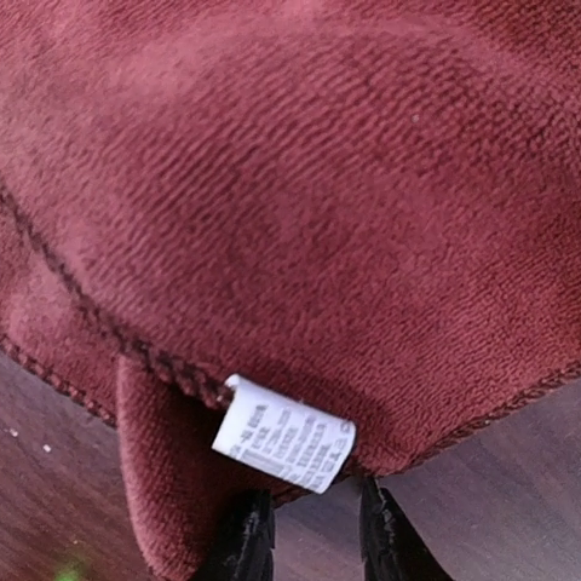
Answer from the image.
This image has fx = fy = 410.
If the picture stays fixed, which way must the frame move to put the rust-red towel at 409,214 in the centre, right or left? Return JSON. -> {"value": "right"}
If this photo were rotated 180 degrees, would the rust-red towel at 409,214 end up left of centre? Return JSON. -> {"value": "yes"}
